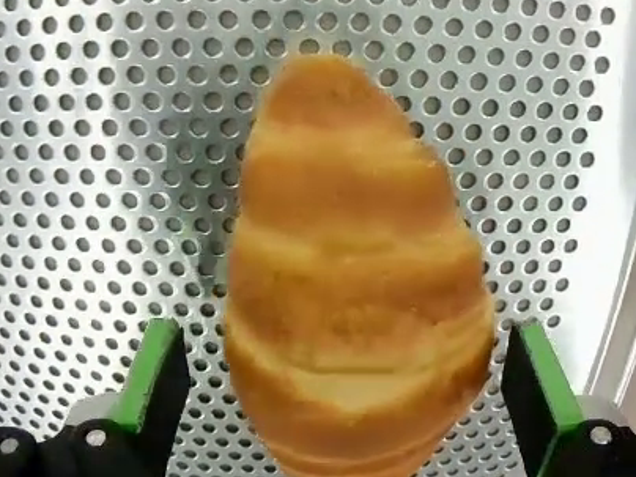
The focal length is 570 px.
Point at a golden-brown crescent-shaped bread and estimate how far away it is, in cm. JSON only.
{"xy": [359, 315], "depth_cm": 11.4}
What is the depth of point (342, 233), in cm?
11.5
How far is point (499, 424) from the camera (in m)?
0.187
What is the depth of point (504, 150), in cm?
15.2
